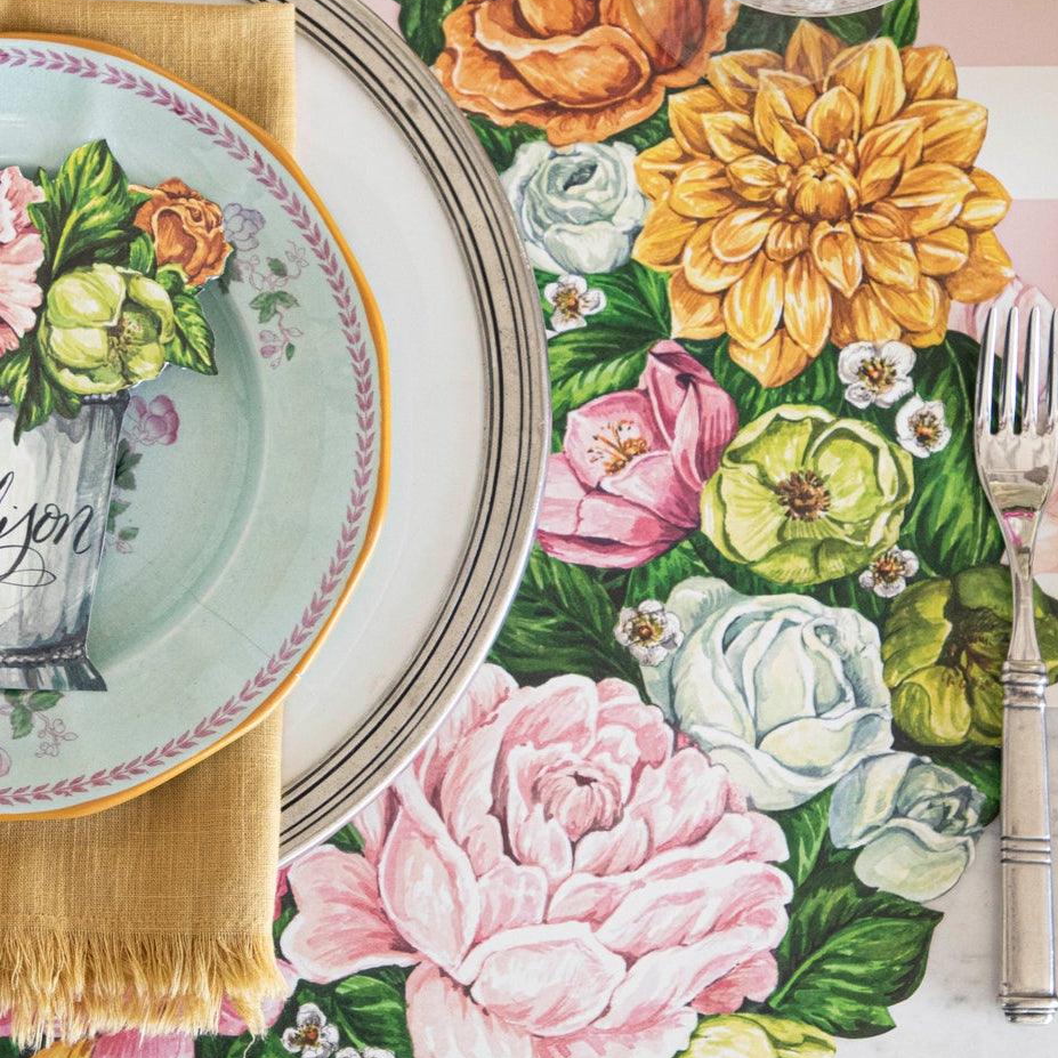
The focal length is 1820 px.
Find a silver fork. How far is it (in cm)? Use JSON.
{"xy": [1024, 680], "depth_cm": 50.1}
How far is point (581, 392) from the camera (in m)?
0.518
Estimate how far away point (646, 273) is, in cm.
52.0
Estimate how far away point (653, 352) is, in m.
0.519
